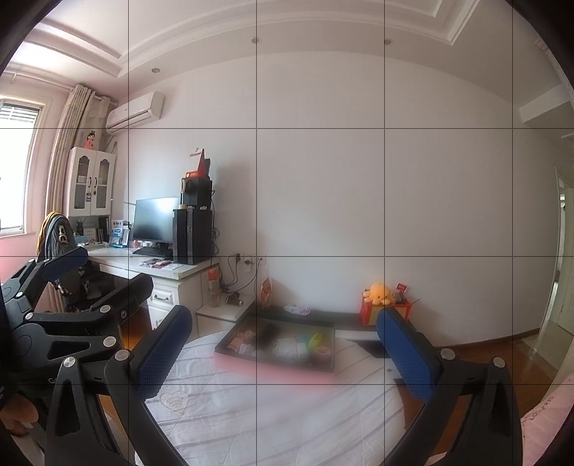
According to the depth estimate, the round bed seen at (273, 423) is 0.31 m from the camera.
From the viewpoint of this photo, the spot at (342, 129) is 1.45 m away.
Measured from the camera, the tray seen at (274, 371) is 0.44 m away.
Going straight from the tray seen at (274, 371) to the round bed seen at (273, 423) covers 0.14 m.
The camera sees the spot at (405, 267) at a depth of 1.46 m.
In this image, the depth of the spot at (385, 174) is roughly 1.42 m.
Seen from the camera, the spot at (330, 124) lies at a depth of 1.46 m.
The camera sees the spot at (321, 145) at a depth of 1.49 m.
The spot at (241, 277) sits 1.67 m from the camera.
